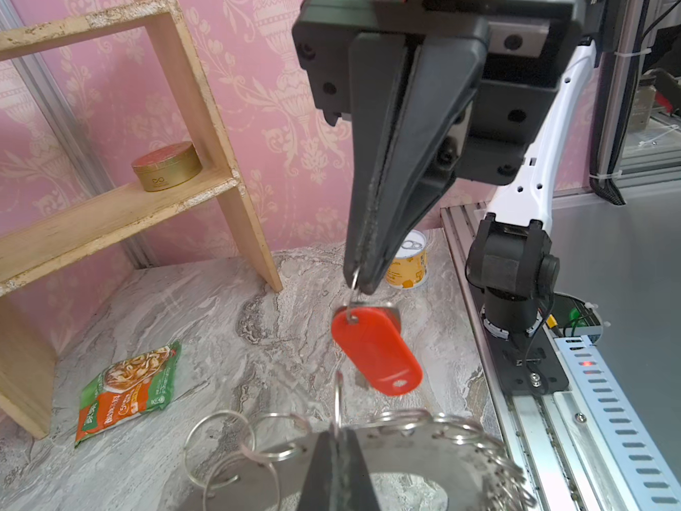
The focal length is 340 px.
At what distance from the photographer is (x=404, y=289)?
56.4cm

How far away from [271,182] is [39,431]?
0.528 metres

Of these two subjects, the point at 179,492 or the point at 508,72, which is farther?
the point at 179,492

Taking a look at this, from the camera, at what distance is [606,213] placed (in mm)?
601

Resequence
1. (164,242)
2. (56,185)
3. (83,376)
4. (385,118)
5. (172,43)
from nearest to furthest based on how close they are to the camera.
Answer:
(385,118)
(172,43)
(83,376)
(56,185)
(164,242)

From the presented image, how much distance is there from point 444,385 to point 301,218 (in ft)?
1.559

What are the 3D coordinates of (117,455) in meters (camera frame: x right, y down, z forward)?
(-0.286, 0.238, 0.443)

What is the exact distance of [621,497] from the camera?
0.997ft

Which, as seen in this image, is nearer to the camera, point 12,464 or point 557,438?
point 557,438

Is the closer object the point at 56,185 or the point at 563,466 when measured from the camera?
the point at 563,466

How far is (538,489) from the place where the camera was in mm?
325

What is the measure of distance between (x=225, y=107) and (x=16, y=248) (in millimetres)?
390

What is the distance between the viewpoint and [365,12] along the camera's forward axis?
12.3cm

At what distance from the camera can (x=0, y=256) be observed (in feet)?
1.515

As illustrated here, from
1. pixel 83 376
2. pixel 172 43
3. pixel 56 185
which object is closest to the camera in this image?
pixel 172 43

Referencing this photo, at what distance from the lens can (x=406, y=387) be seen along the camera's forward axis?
0.448ft

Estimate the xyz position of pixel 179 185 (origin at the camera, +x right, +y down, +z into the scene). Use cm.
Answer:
(-25.3, -10.3, 53.9)

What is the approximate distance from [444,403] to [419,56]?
0.380 metres

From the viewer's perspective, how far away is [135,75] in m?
0.640

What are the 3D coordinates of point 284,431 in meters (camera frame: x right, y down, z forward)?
(-0.068, 0.198, 0.420)

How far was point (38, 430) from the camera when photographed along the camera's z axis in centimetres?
47.9

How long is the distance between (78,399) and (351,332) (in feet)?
1.981

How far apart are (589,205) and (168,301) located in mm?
817
